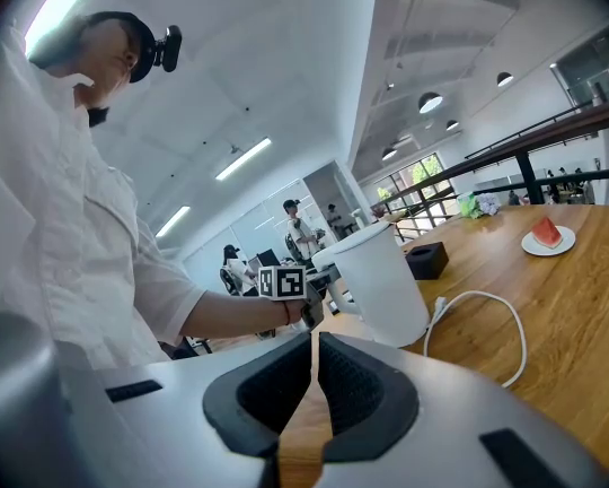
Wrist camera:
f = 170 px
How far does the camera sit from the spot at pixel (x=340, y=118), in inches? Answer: 97.5 in.
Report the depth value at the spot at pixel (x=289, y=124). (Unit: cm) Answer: 356.2 cm.
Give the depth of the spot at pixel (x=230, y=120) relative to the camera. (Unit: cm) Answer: 274.6 cm.
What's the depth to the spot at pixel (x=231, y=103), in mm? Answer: 2403 mm.
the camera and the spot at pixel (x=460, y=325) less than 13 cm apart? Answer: No.
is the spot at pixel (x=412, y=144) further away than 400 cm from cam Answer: Yes.
